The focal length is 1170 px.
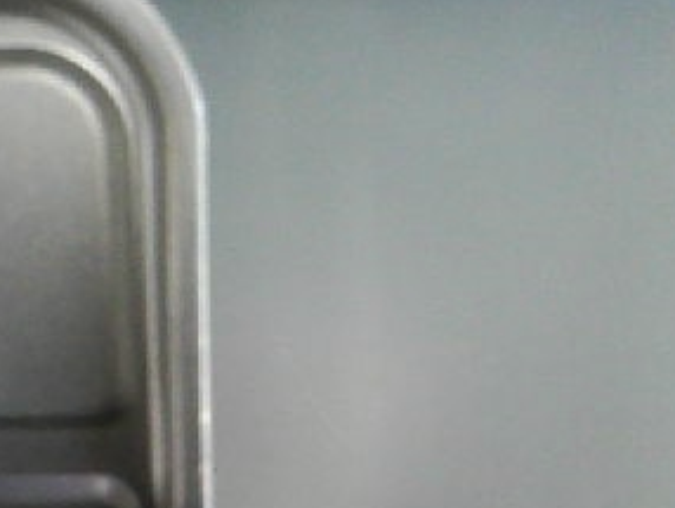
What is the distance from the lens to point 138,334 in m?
0.124

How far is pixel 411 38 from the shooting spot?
1.029 meters

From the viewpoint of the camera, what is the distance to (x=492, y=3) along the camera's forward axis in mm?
1032

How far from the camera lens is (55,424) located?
12.6 cm

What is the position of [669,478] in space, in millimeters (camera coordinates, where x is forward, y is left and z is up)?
(1023, -274, -189)

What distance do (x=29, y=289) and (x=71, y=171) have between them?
14 mm

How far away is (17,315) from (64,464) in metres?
0.018

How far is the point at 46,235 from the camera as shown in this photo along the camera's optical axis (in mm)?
124

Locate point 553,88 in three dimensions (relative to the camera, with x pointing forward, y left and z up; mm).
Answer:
(1039, -179, 138)

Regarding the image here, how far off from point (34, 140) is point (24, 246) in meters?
0.012

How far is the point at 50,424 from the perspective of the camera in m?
0.126

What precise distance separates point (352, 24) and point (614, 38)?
217 millimetres

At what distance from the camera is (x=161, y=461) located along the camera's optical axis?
122 millimetres

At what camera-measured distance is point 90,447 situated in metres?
0.127

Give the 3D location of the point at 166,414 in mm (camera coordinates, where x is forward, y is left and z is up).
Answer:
(122, 18, -17)

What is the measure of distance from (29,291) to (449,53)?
36.75 inches

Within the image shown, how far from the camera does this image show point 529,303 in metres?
1.030
